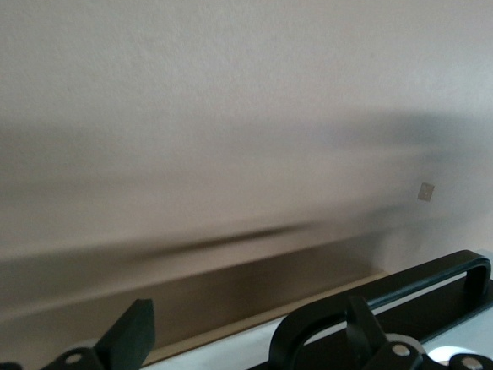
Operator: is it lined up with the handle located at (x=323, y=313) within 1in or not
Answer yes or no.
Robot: no
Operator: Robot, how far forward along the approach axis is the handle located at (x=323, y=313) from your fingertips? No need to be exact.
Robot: 1in
